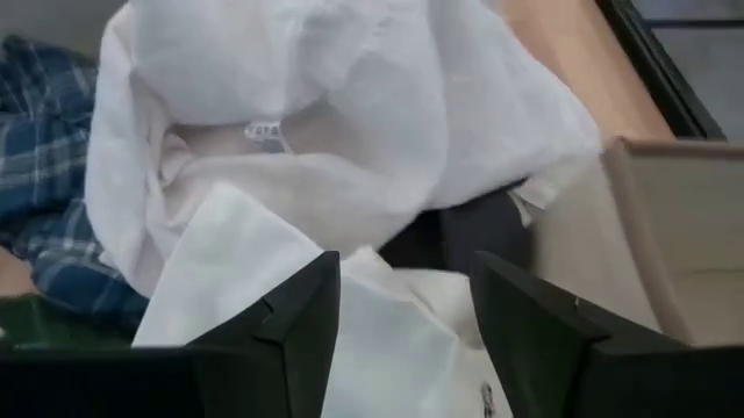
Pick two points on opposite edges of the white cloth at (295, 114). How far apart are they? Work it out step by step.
Physical size ≈ 24.7 cm
Endpoints: (88, 158), (539, 64)
Size in the image = sqrt((539 - 88)^2 + (158 - 64)^2) = 461 px
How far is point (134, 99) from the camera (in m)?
0.177
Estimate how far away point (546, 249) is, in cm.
19.7
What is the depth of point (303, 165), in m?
0.184
